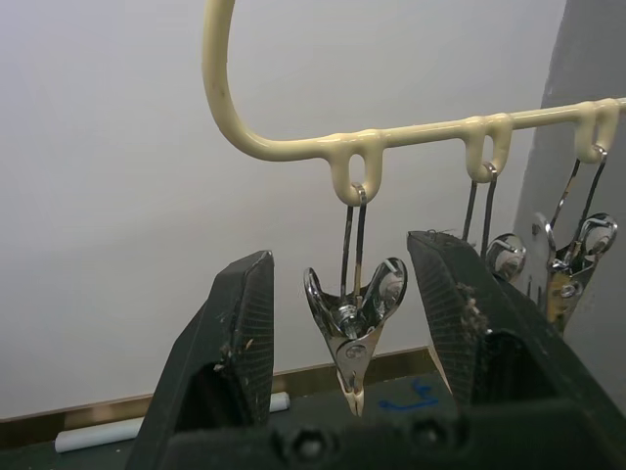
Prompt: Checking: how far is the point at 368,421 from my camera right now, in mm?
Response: 54mm

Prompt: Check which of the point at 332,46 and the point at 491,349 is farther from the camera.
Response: the point at 332,46

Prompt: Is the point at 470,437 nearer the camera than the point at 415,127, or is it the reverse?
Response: the point at 470,437

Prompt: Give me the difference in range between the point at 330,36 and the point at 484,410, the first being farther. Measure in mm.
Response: 511mm

